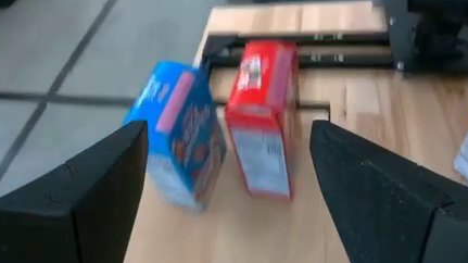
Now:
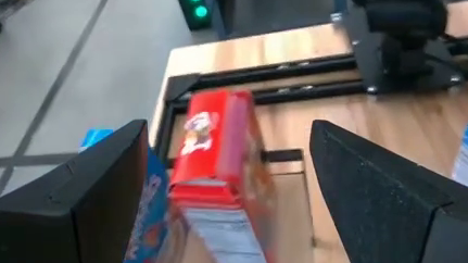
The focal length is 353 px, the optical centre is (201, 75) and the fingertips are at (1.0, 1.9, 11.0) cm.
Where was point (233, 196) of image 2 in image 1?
[275, 121]
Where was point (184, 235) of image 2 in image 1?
[220, 160]
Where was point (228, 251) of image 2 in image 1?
[260, 172]
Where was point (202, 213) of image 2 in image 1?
[247, 134]
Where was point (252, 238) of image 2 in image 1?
[282, 163]
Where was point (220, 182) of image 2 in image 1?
[267, 108]
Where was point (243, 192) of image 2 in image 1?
[282, 122]
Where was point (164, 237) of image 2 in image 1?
[207, 156]
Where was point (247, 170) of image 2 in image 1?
[285, 109]
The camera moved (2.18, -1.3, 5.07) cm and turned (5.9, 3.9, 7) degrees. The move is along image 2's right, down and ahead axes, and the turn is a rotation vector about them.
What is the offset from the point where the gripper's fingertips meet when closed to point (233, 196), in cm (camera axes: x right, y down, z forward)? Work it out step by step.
Match in image 1: (275, 121)
Lens distortion: small
Without the rotation = (275, 121) rotated by (-5.9, -3.9, -7) degrees = (259, 150)
Parallax in y = 150 − 196 = -46 px
Pixels from centre = 150 − 75 = 75 px
Depth = (focal length × move down − pixels from centre × move ahead) / parallax = (353 × (-1.3) − 75 × 5.07) / (-46) = (-458.9 − 380.25) / (-46) = -839.15 / (-46) = 18.2 cm
Right of the camera = (x − centre x) × depth / focal length = (233 − 201) × 18.2 / 353 = 1.6 cm
Down from the camera = (y − centre y) × depth / focal length = (196 − 75) × 18.2 / 353 = 6.2 cm
Offset = (right, down, depth) − fingertips = (1.6, 6.2, 18.2) − (1.0, 1.9, 11.0) = (0.6, 4.3, 7.2) cm
Would the fingertips close on that exact spot? no
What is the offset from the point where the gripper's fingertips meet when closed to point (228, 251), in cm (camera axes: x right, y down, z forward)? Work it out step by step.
Match in image 1: (260, 172)
Lens distortion: small
Without the rotation = (260, 172) rotated by (-5.9, -3.9, -7) degrees = (251, 204)
Parallax in y = 204 − 251 = -47 px
Pixels from centre = 204 − 75 = 129 px
Depth = (focal length × move down − pixels from centre × move ahead) / parallax = (353 × (-1.3) − 129 × 5.07) / (-47) = (-458.9 − 654.03) / (-47) = -1112.93 / (-47) = 23.7 cm
Right of the camera = (x − centre x) × depth / focal length = (228 − 201) × 23.7 / 353 = 1.8 cm
Down from the camera = (y − centre y) × depth / focal length = (251 − 75) × 23.7 / 353 = 11.8 cm
Offset = (right, down, depth) − fingertips = (1.8, 11.8, 23.7) − (1.0, 1.9, 11.0) = (0.8, 9.9, 12.7) cm
Would the fingertips close on that exact spot? no
